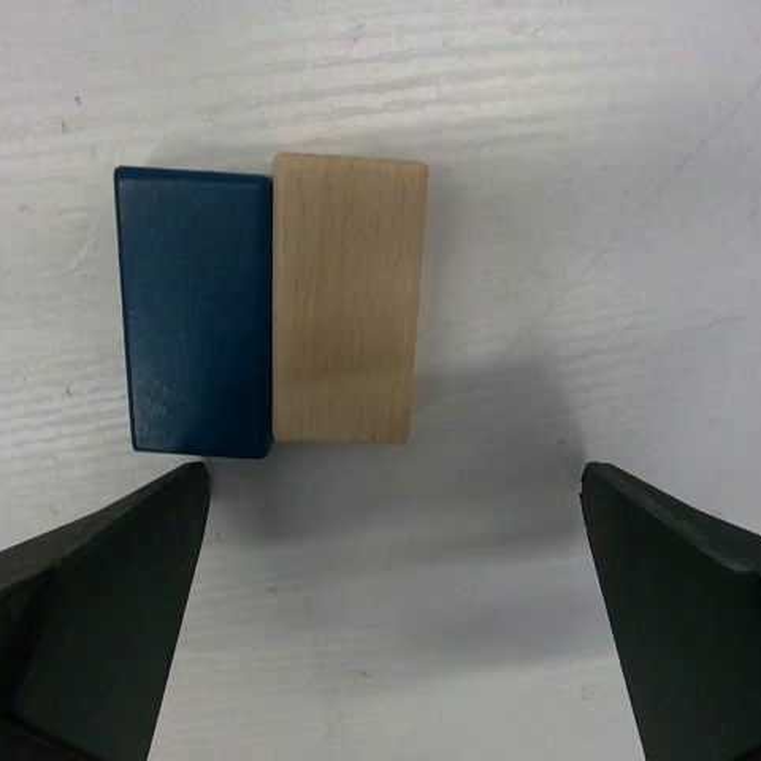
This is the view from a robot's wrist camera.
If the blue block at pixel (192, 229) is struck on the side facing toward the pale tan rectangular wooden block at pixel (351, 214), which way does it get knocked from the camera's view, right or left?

left

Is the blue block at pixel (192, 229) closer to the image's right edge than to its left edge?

no

